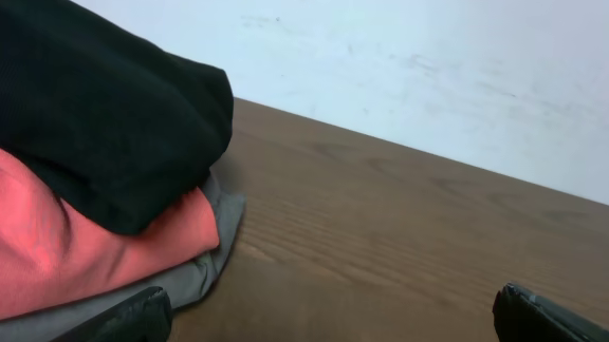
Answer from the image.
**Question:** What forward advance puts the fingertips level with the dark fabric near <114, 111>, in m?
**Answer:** Approx. 0.091 m.

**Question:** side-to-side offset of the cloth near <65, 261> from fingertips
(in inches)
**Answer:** It comes to 5.1 in to the left.

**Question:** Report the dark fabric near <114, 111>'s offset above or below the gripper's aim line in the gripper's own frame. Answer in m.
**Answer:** The gripper should go 0.031 m up.

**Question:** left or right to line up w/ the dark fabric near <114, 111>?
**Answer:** Confirmed: left.

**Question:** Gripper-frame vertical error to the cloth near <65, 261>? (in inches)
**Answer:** Move 1.3 in down.

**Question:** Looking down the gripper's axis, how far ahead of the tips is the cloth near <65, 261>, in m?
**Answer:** Still 0.058 m.

